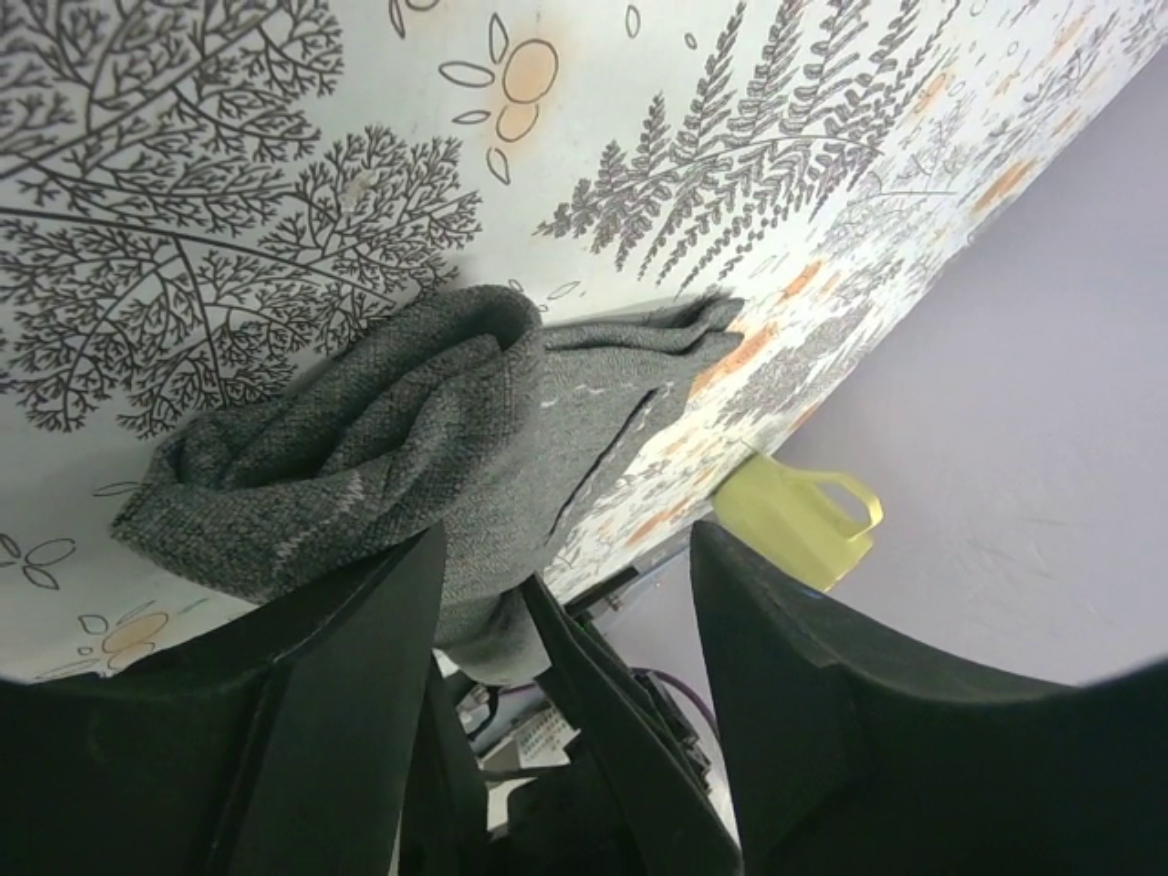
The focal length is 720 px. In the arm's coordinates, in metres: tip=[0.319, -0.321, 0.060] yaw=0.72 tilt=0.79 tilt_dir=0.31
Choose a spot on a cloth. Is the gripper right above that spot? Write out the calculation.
Cloth: at (471, 418)
Going straight down, the gripper lands at: (513, 479)
Error right in the image ≈ -0.003 m
Error up in the image ≈ 0.028 m
Image right, in the arm's axes = (cos(yaw), sin(yaw)) = (cos(0.72), sin(0.72)) = (0.752, 0.659)
Image up, in the arm's axes = (-sin(yaw), cos(yaw)) = (-0.659, 0.752)
Move = error right × image right + error up × image up = -0.003 × (0.752, 0.659) + 0.028 × (-0.659, 0.752) = (-0.021, 0.019) m
Goal = tip + move = (0.319, -0.321) + (-0.021, 0.019) = (0.298, -0.302) m
Distance to move = √((-0.021)² + 0.019²) = 0.028 m
Lined up (within 0.02 m)? 0.028 ≥ 0.02, so no
